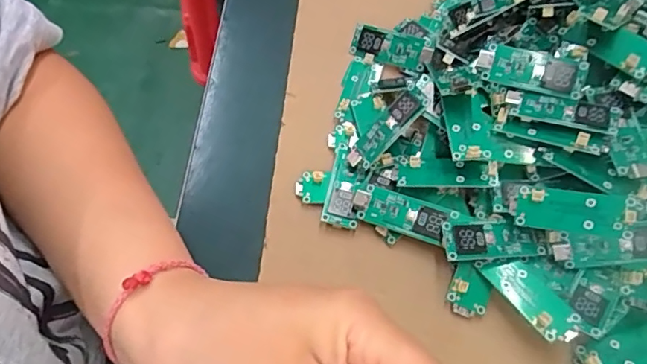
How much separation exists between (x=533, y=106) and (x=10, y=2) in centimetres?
26.8

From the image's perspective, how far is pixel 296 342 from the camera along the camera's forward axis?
160 millimetres

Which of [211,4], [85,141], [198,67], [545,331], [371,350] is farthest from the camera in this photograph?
[198,67]

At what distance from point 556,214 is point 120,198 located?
0.197 meters

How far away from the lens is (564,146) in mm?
243

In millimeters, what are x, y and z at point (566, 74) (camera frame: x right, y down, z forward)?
(120, -53, 254)

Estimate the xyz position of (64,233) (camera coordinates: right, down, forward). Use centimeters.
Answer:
(-11.0, 2.2, 22.0)

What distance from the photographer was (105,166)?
24.9cm

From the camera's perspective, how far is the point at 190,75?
1201mm

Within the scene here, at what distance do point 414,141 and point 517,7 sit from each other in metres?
0.091

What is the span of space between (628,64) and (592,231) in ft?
0.279

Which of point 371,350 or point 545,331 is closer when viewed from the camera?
point 371,350

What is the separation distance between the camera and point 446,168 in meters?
0.262

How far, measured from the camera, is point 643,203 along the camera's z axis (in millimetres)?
234

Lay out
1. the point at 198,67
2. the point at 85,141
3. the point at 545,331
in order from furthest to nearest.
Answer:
the point at 198,67
the point at 85,141
the point at 545,331

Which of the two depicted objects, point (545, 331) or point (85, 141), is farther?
point (85, 141)

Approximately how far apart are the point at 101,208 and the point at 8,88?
0.092 meters

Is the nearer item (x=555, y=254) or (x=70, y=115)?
(x=555, y=254)

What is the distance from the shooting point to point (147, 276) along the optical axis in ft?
0.606

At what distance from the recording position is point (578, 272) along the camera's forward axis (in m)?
0.241

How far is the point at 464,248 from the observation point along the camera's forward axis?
0.243m

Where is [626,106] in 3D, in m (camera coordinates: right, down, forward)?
(0.146, -0.037, 0.250)

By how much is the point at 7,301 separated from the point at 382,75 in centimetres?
22.1
